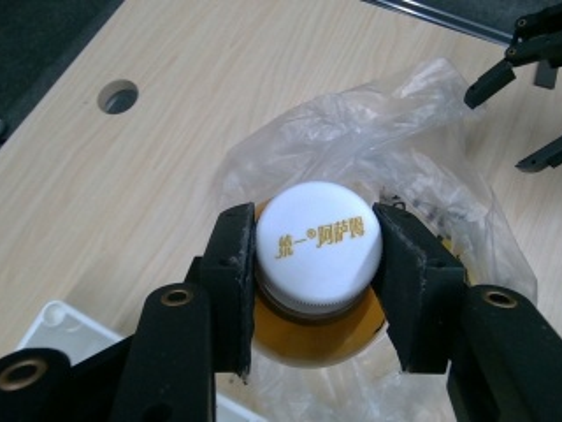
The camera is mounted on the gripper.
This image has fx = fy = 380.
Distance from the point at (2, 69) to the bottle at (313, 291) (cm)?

174.7

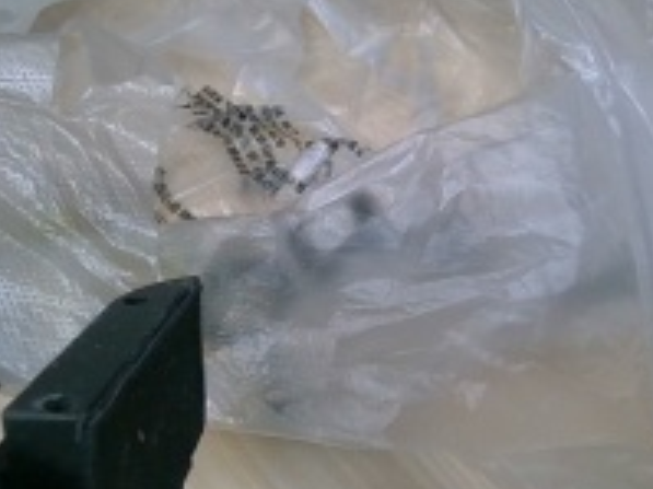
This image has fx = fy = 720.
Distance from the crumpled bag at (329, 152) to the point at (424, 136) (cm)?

5.4

